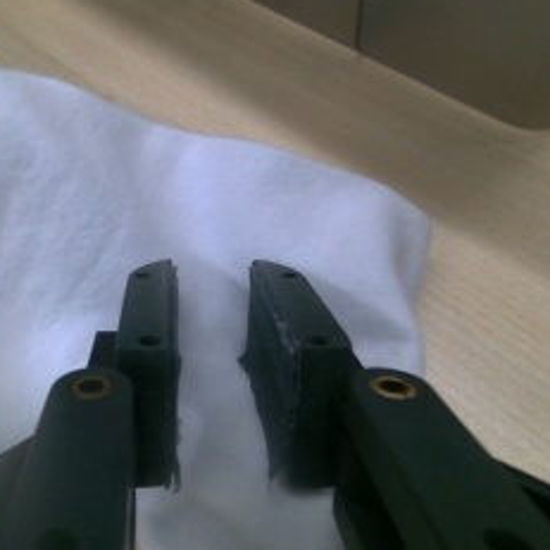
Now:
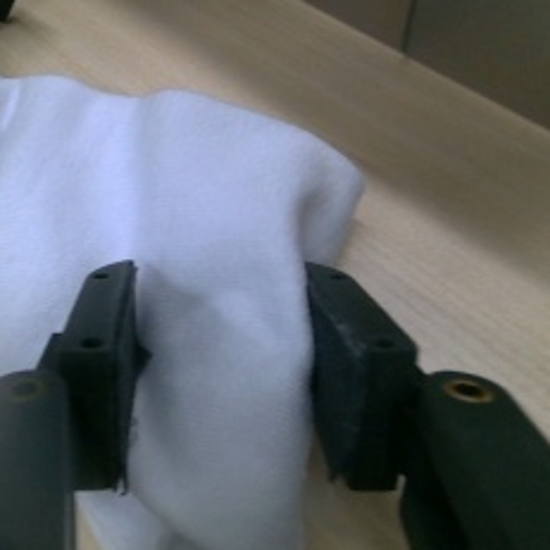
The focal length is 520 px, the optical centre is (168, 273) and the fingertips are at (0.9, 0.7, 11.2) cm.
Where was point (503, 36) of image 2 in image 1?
[436, 30]
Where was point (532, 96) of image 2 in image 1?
[465, 83]
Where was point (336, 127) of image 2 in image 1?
[301, 116]
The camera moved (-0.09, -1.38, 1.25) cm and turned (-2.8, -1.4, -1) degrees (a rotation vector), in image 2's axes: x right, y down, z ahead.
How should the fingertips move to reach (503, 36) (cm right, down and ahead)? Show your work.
Same point in image 1: (436, 30)
Lens distortion: small
Corrected for the turn = (436, 30) rotated by (2.8, 1.4, 1) degrees = (464, 0)
Disparity in x = 464 - 503 = -39 px
Pixels from centre = 464 - 168 = 296 px
Depth = (focal length * move right - pixels from centre * move ahead) / disparity = (520 * (-0.09) - 296 * 1.25) / (-39) = (-46.8 - 370) / (-39) = -416.8 / (-39) = 10.7 cm
Right of the camera = (x - centre x) * depth / focal length = (503 - 168) * 10.7 / 520 = 6.9 cm
Down from the camera = (y - centre y) * depth / focal length = (36 - 273) * 10.7 / 520 = -4.9 cm
Offset = (right, down, depth) - fingertips = (6.9, -4.9, 10.7) - (0.9, 0.7, 11.2) = (6.0, -5.6, -0.5) cm
Between the fingers? no
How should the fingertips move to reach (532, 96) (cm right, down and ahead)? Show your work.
Same point in image 1: (465, 83)
Lens distortion: small
Corrected for the turn = (465, 83) rotated by (2.8, 1.4, 1) degrees = (492, 56)
Disparity in x = 492 - 532 = -40 px
Pixels from centre = 492 - 168 = 324 px
Depth = (focal length * move right - pixels from centre * move ahead) / disparity = (520 * (-0.09) - 324 * 1.25) / (-40) = (-46.8 - 405) / (-40) = -451.8 / (-40) = 11.3 cm
Right of the camera = (x - centre x) * depth / focal length = (532 - 168) * 11.3 / 520 = 7.9 cm
Down from the camera = (y - centre y) * depth / focal length = (96 - 273) * 11.3 / 520 = -3.8 cm
Offset = (right, down, depth) - fingertips = (7.9, -3.8, 11.3) - (0.9, 0.7, 11.2) = (7.0, -4.5, 0.1) cm
Between the fingers? no
